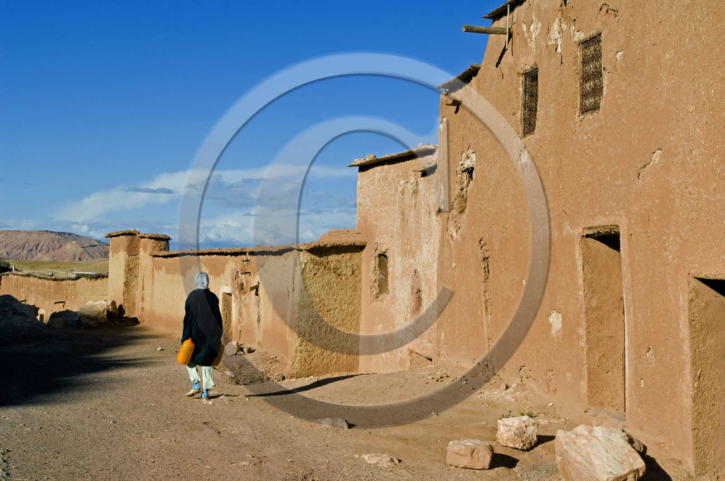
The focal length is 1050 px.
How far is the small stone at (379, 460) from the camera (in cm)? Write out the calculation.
Opposite edges: (360, 457), (399, 462)
Real size: about 32.2 cm
Apparent size = sqrt((399 - 360)^2 + (462 - 457)^2) = 39 px
Distance = focal length * real size / apparent size = 1050 * 32.2 / 39 = 866.9 cm
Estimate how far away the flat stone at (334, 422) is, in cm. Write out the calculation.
Opposite edges: (315, 422), (348, 426)
Real size: about 33.6 cm
Apparent size = sqrt((348 - 315)^2 + (426 - 422)^2) = 33 px
Distance = focal length * real size / apparent size = 1050 * 33.6 / 33 = 1069.1 cm
